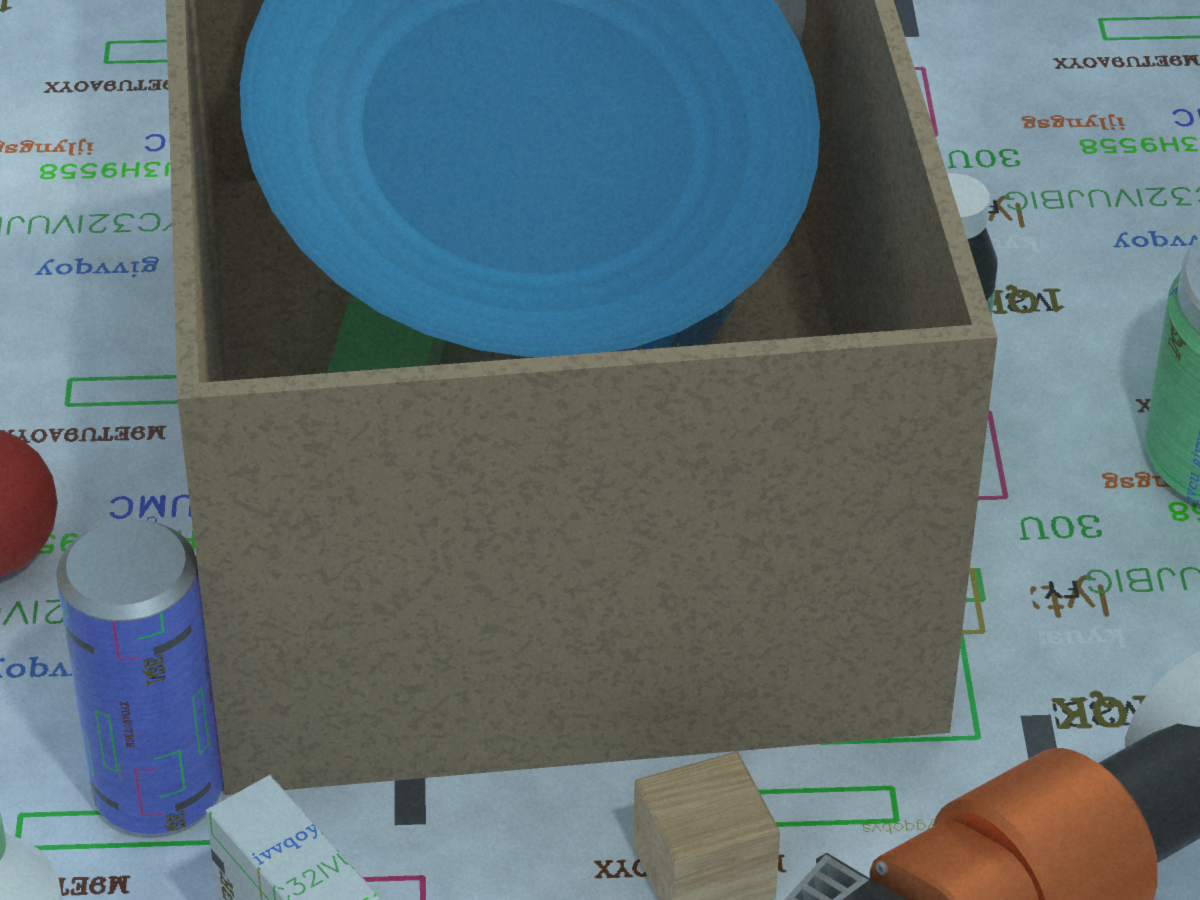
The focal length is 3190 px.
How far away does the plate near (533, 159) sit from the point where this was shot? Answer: 132cm
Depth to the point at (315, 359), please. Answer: 148cm
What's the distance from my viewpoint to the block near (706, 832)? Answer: 123cm
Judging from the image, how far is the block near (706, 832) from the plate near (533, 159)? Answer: 29cm
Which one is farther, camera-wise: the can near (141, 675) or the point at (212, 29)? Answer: the point at (212, 29)
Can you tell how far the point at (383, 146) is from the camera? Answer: 131cm
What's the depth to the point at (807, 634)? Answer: 127cm
